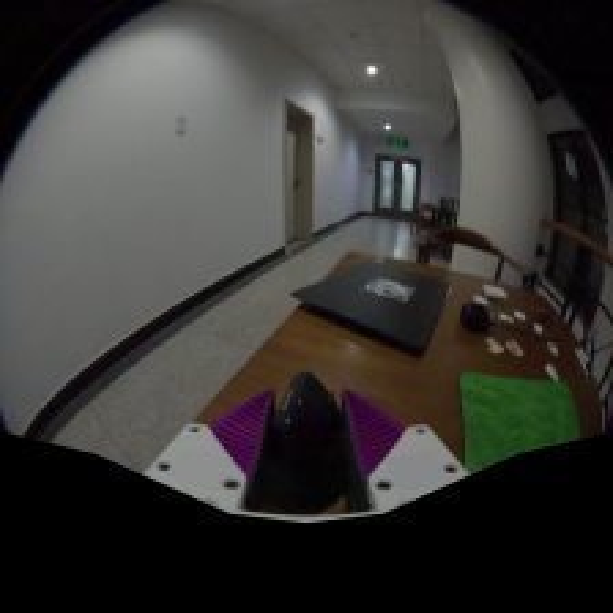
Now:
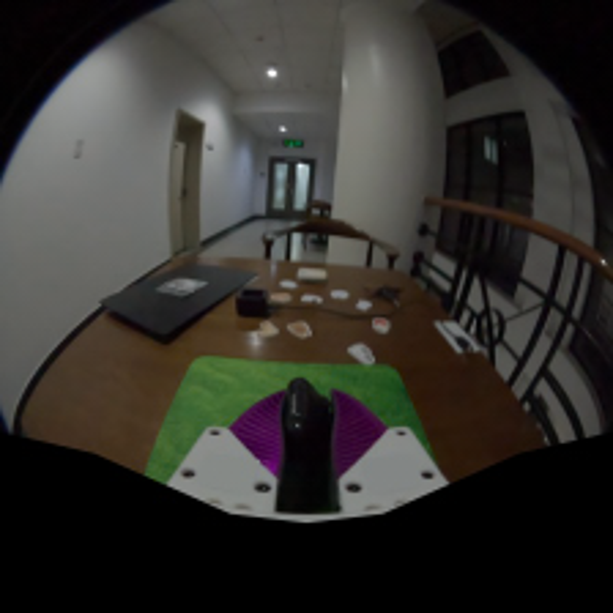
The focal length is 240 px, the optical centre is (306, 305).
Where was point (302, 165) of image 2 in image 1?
[408, 165]
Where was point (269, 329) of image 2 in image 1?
[496, 346]
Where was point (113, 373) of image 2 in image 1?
[372, 394]
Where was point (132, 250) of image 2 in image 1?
[246, 235]
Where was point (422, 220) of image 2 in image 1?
[539, 241]
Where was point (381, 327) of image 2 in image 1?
[554, 350]
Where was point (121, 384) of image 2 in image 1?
[393, 408]
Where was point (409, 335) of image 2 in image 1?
[566, 359]
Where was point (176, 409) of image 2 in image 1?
[471, 429]
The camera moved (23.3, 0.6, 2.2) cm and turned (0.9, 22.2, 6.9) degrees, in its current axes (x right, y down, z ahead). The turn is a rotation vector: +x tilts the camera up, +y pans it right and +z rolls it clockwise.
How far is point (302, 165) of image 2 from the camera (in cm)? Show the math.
Match in image 1: (408, 165)
Lens distortion: too large to triangulate
Depth ≈ 593.9 cm
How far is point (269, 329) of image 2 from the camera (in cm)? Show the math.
Match in image 1: (496, 346)
Lens distortion: too large to triangulate
Depth ≈ 35.5 cm
